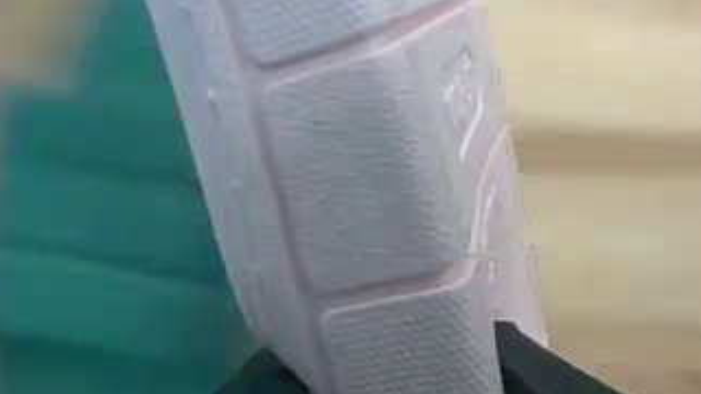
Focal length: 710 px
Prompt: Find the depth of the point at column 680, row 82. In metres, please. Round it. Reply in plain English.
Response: I'd say 0.26 m.

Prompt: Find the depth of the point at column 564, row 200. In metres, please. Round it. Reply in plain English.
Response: I'd say 0.25 m.

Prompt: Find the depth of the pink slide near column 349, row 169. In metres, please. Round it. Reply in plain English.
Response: I'd say 0.08 m.

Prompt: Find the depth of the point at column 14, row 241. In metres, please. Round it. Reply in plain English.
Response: I'd say 0.26 m.

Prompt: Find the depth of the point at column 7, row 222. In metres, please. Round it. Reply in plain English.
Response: I'd say 0.27 m.

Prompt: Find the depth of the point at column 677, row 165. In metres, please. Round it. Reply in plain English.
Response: I'd say 0.25 m.

